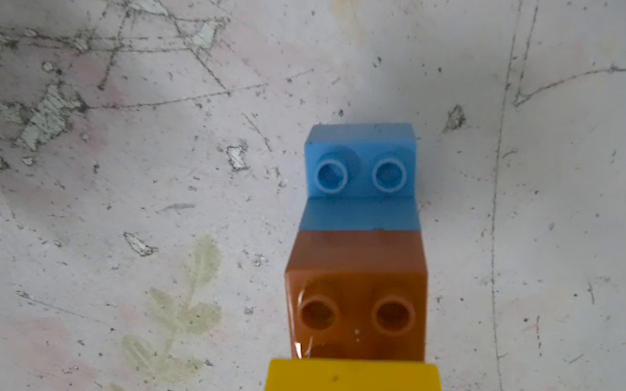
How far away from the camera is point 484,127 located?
185 mm

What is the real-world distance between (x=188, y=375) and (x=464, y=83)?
0.610 ft

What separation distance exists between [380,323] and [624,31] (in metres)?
0.141

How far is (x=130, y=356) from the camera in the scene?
0.246 meters

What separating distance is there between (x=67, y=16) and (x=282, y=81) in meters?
0.084

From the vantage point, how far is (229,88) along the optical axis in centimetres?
19.2

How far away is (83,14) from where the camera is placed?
189 mm

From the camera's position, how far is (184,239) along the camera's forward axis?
21.9 centimetres

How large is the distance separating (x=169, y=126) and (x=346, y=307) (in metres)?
0.126

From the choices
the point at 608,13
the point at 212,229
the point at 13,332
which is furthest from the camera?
the point at 13,332

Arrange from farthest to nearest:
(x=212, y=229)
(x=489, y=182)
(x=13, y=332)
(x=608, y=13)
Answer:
(x=13, y=332), (x=212, y=229), (x=489, y=182), (x=608, y=13)

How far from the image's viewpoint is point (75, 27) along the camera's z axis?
0.628 feet

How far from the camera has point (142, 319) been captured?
0.237m

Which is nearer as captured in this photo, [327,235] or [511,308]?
[327,235]

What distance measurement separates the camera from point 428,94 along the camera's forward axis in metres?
0.183

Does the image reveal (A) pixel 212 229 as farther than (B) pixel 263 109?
Yes

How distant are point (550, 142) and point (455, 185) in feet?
0.129

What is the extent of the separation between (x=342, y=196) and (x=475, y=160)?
0.078m

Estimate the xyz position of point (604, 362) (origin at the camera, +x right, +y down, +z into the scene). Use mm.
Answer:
(137, 73, 215)

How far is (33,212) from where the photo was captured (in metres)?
0.223

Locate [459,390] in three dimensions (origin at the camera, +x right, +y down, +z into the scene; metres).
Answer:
(0.073, 0.090, 0.231)

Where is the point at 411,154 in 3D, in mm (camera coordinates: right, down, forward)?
(28, -11, 132)

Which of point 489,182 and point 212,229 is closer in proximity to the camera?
point 489,182
